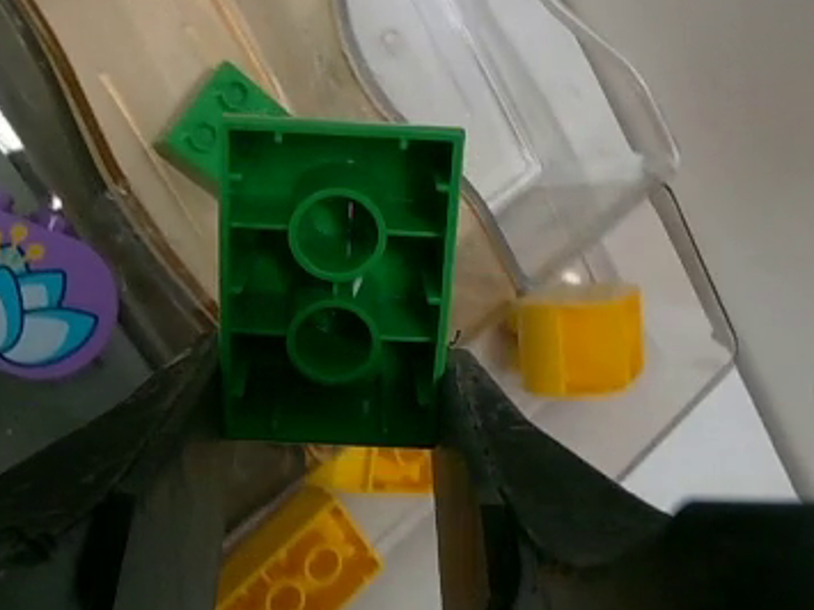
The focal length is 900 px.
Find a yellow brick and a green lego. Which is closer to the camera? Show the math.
Yellow brick: pixel (301, 569), depth ~ 28.4 cm
Green lego: pixel (340, 209), depth ~ 13.1 cm
Compare the depths: 13.1 < 28.4
Closer to the camera: green lego
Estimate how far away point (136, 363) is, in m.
0.28
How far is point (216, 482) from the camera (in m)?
0.13
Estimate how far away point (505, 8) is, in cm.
34.7
